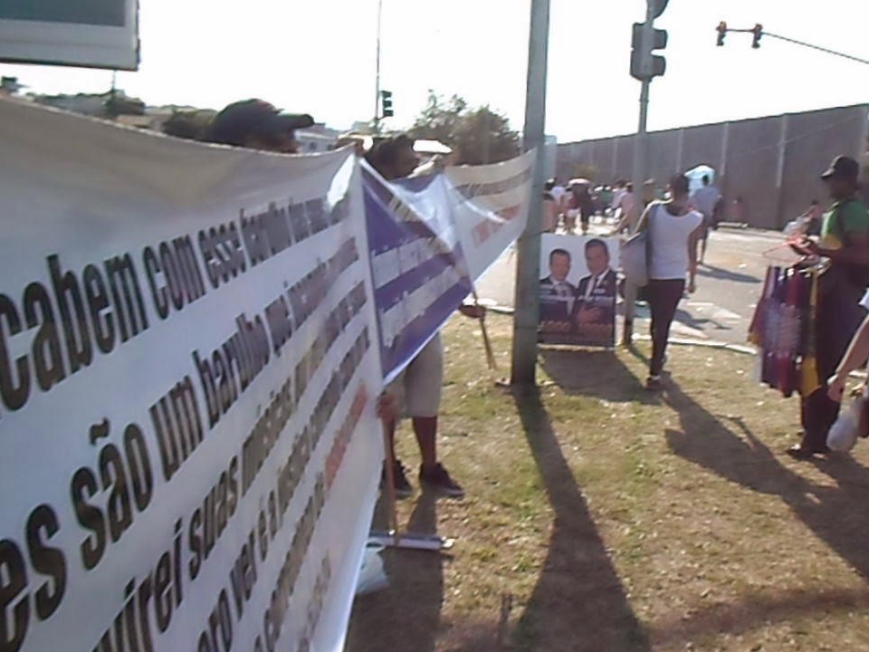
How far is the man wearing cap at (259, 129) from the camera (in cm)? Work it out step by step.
Edge pixels: (217, 112), (313, 125)
True size ≈ 34.7 cm
Size in pixels = √((313 − 217)² + (125 − 112)²) = 97 px
Focal length ≈ 930 px
Distance from the camera = focal length × true size / size in pixels = 930 × 34.7 / 97 = 332.7 cm
